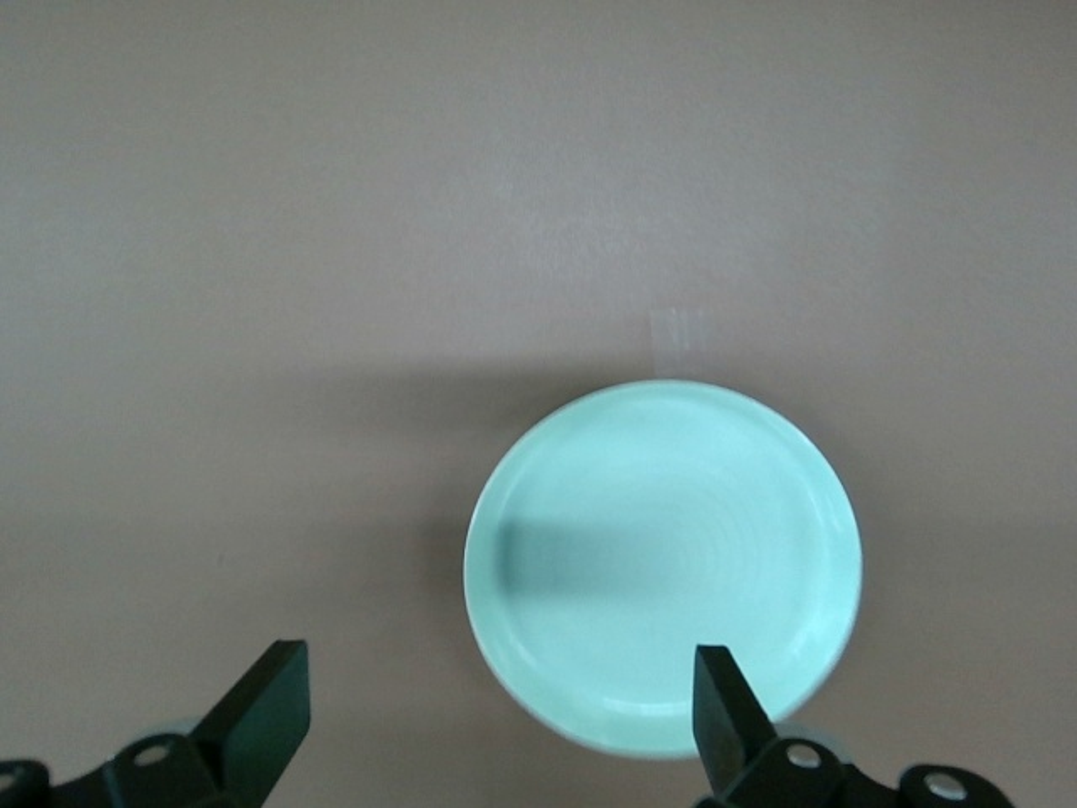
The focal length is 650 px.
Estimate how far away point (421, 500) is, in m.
0.32
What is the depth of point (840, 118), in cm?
28.5
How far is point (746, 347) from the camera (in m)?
0.30
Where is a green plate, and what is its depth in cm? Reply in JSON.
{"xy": [662, 564], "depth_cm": 31.8}
